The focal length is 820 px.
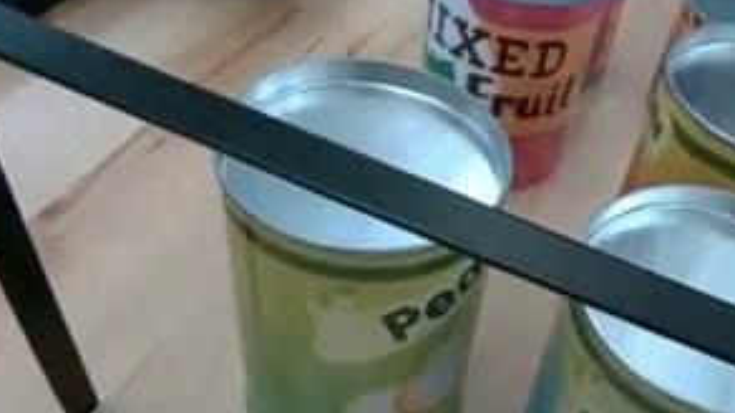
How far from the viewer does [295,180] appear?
0.435 ft

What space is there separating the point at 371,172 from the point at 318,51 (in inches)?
13.86

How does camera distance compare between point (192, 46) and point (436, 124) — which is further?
point (192, 46)

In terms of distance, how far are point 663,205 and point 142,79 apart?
119mm

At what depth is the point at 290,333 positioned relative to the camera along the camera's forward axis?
0.197m

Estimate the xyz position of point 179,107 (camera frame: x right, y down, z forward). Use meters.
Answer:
(-0.029, -0.015, 0.142)

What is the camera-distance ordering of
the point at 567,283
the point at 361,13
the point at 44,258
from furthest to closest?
1. the point at 361,13
2. the point at 44,258
3. the point at 567,283

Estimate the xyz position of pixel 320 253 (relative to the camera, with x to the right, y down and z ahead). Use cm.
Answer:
(-0.9, 1.0, 17.4)

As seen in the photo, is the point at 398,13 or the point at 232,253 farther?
the point at 398,13

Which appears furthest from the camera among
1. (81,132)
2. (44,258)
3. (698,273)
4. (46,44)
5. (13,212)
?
(81,132)

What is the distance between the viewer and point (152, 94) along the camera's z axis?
0.144 meters

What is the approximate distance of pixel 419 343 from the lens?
0.657ft

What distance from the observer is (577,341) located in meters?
0.171

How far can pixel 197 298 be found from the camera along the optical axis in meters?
0.345

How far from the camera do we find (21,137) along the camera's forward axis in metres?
0.410

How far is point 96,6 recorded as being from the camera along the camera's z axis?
1.608 ft

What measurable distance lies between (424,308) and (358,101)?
5.7cm

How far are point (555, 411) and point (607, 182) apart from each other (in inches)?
7.20

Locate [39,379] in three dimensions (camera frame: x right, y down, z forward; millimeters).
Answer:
(-117, 64, 315)

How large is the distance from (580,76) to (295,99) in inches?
5.69

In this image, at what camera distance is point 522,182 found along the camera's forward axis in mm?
340

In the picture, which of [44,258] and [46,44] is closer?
[46,44]

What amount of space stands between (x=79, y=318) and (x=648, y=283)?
268mm
